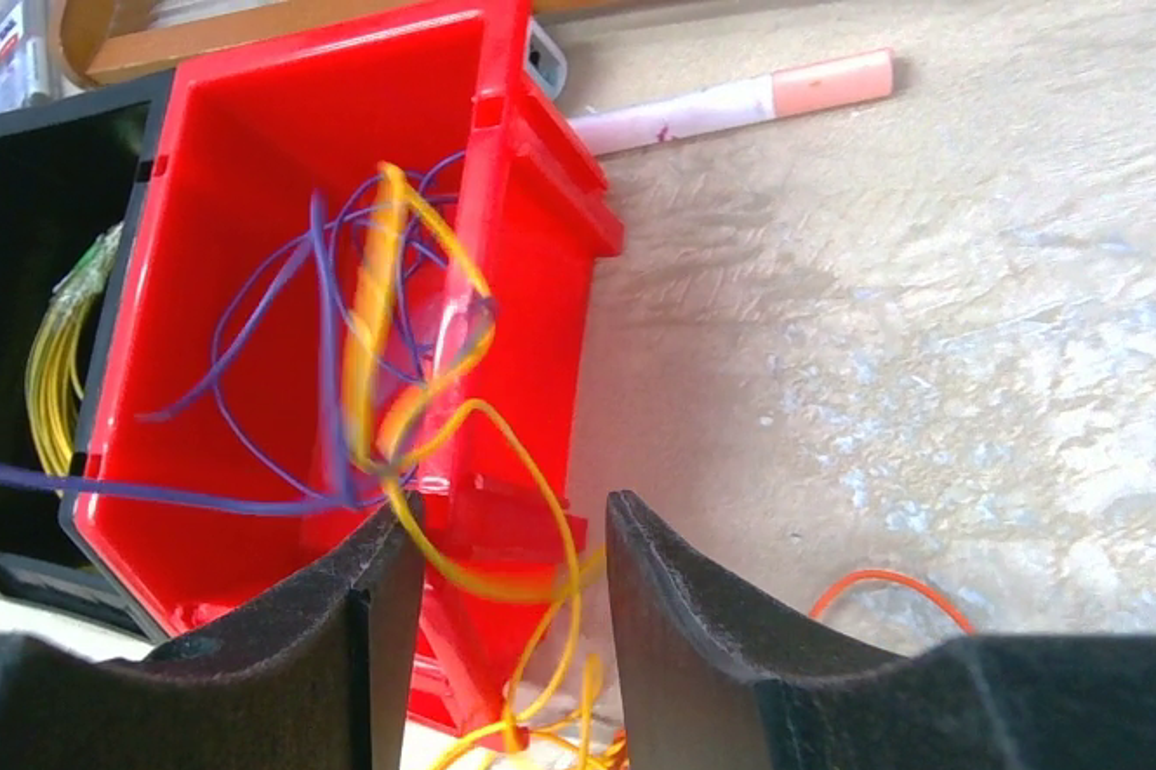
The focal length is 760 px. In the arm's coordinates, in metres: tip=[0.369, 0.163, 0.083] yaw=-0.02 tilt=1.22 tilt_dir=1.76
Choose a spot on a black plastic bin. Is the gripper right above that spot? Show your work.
Black plastic bin: at (56, 160)
Where the gripper would land: (646, 544)
Offset right in the picture ≈ -0.198 m
Offset up in the picture ≈ 0.146 m
Picture right, in the arm's axes = (cos(yaw), sin(yaw)) = (cos(-0.02), sin(-0.02)) = (1.000, -0.020)
Picture up, in the arm's axes = (-sin(yaw), cos(yaw)) = (0.020, 1.000)
Move = offset right × picture right + offset up × picture up = -0.198 × (1.000, -0.020) + 0.146 × (0.020, 1.000) = (-0.195, 0.150) m
Target = tip + move = (0.369, 0.163) + (-0.195, 0.150) = (0.174, 0.313) m
Distance to move = √((-0.195)² + 0.150²) = 0.246 m
Lined up (within 0.02 m)? 0.246 ≥ 0.02, so no
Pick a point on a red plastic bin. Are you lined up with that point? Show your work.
Red plastic bin: at (398, 87)
Where the gripper would land: (646, 544)
Offset right in the picture ≈ -0.040 m
Offset up in the picture ≈ 0.119 m
Picture right, in the arm's axes = (cos(yaw), sin(yaw)) = (cos(-0.02), sin(-0.02)) = (1.000, -0.020)
Picture up, in the arm's axes = (-sin(yaw), cos(yaw)) = (0.020, 1.000)
Move = offset right × picture right + offset up × picture up = -0.040 × (1.000, -0.020) + 0.119 × (0.020, 1.000) = (-0.038, 0.120) m
Target = tip + move = (0.369, 0.163) + (-0.038, 0.120) = (0.331, 0.283) m
Distance to move = √((-0.038)² + 0.120²) = 0.126 m
Lined up (within 0.02 m)? 0.126 ≥ 0.02, so no
